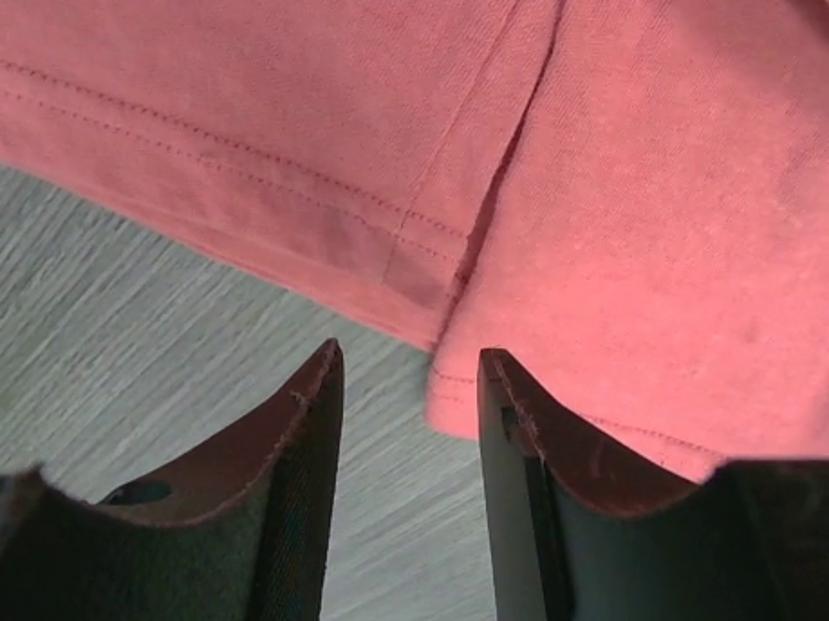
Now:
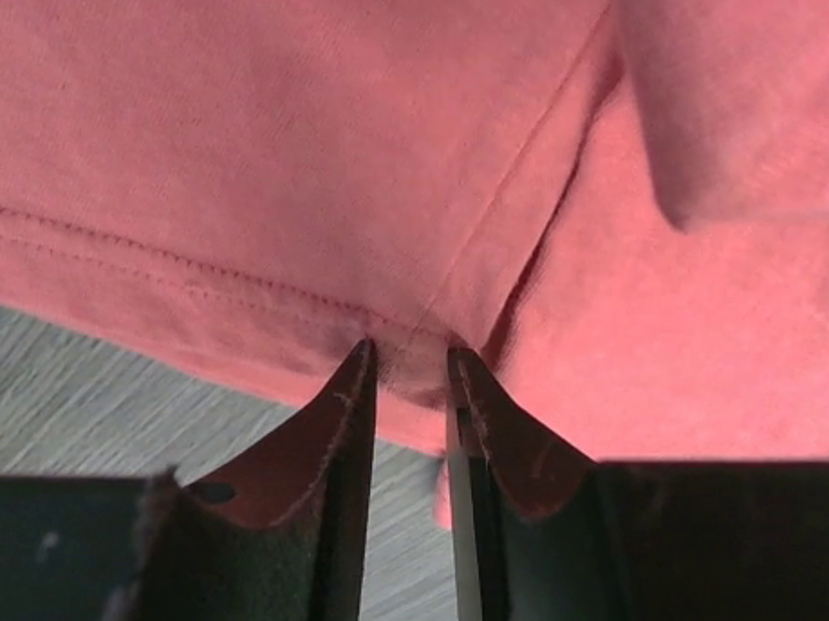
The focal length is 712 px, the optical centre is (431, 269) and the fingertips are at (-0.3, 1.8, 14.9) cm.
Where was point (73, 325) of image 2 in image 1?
[99, 195]
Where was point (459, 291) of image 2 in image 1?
[448, 171]
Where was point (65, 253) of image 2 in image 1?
[97, 122]
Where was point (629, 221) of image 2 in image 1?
[602, 100]
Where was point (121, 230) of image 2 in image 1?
[148, 101]
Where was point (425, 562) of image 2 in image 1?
[417, 478]
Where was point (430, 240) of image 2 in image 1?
[422, 116]
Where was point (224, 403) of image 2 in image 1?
[233, 292]
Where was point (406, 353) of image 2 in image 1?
[399, 238]
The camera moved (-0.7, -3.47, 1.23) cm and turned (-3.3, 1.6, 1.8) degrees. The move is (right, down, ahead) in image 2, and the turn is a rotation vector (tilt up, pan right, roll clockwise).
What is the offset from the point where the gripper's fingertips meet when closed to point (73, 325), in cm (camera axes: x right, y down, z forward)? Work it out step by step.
Same point in image 1: (99, 195)
Lens distortion: small
Without the rotation = (99, 195) rotated by (3.3, -1.6, -1.8) degrees = (69, 163)
Parallax in y = 163 - 325 = -162 px
Pixels from centre = 163 - 269 = -106 px
Depth = (focal length * move down - pixels from centre * move ahead) / parallax = (712 * (-3.47) - (-106) * 1.23) / (-162) = (-2470.64 - (-130.38)) / (-162) = -2340.26 / (-162) = 14.4 cm
Right of the camera = (x - centre x) * depth / focal length = (73 - 431) * 14.4 / 712 = -7.2 cm
Down from the camera = (y - centre y) * depth / focal length = (325 - 269) * 14.4 / 712 = 1.1 cm
From the fingertips = (right, down, depth) - fingertips = (-7.2, 1.1, 14.4) - (-0.3, 1.8, 14.9) = (-6.9, -0.7, -0.5) cm
If I closed now, would that point be between the fingertips? no
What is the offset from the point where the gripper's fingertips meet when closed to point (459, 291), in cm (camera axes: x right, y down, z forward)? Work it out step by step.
Same point in image 1: (448, 171)
Lens distortion: small
Without the rotation = (448, 171) rotated by (3.3, -1.6, -1.8) degrees = (424, 129)
Parallax in y = 129 - 291 = -162 px
Pixels from centre = 129 - 269 = -140 px
Depth = (focal length * move down - pixels from centre * move ahead) / parallax = (712 * (-3.47) - (-140) * 1.23) / (-162) = (-2470.64 - (-172.2)) / (-162) = -2298.44 / (-162) = 14.2 cm
Right of the camera = (x - centre x) * depth / focal length = (459 - 431) * 14.2 / 712 = 0.6 cm
Down from the camera = (y - centre y) * depth / focal length = (291 - 269) * 14.2 / 712 = 0.4 cm
From the fingertips = (right, down, depth) - fingertips = (0.6, 0.4, 14.2) - (-0.3, 1.8, 14.9) = (0.9, -1.4, -0.7) cm
If I closed now, would that point be between the fingertips? maybe
